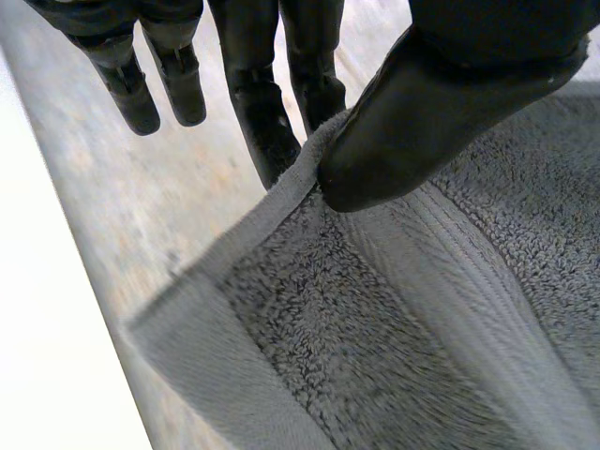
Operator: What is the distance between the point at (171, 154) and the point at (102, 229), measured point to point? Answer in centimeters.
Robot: 17.0cm
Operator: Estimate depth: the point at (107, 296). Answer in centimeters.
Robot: 58.5cm
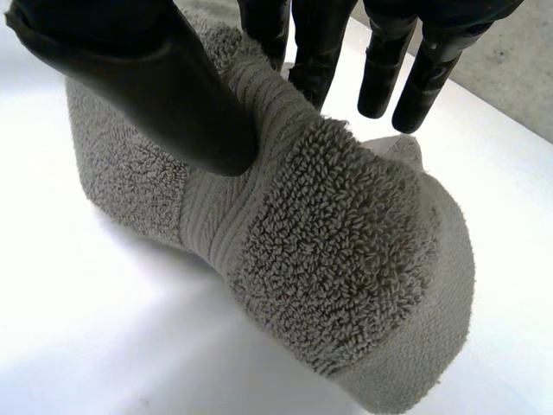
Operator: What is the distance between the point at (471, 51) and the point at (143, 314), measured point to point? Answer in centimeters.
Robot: 71.0cm
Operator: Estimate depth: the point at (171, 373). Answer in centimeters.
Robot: 17.6cm
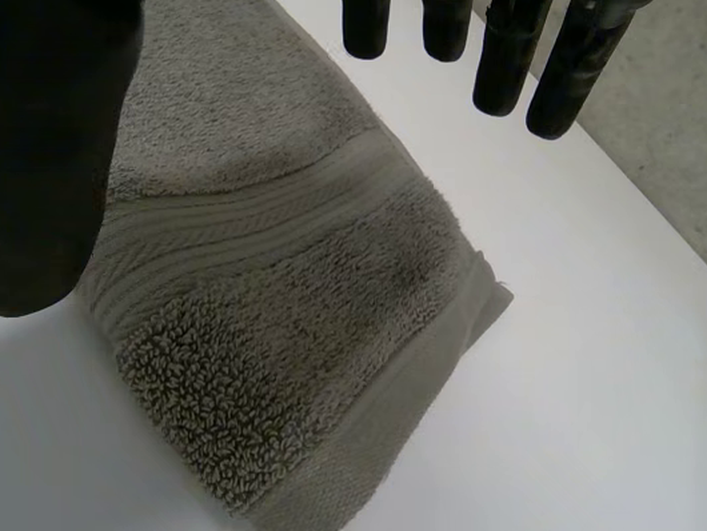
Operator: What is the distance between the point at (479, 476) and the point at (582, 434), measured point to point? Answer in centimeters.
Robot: 8.4cm
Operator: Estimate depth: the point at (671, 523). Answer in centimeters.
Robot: 27.6cm
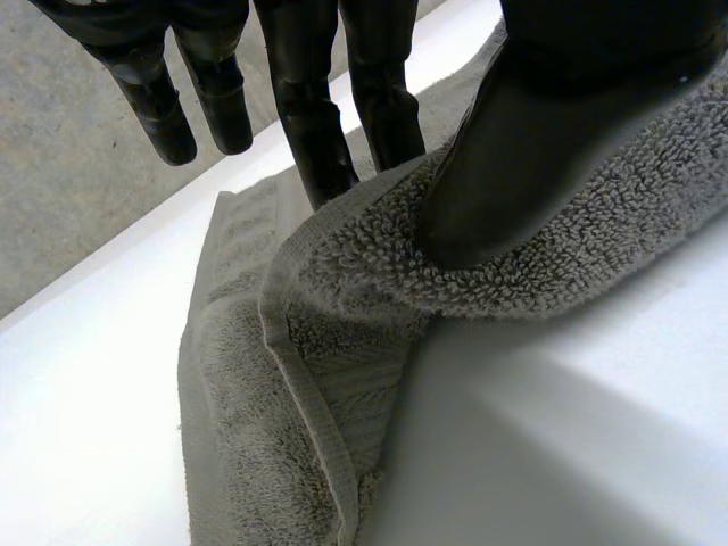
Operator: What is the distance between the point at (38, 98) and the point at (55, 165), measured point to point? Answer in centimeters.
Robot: 8.4cm
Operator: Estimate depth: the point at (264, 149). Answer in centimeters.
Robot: 61.6cm
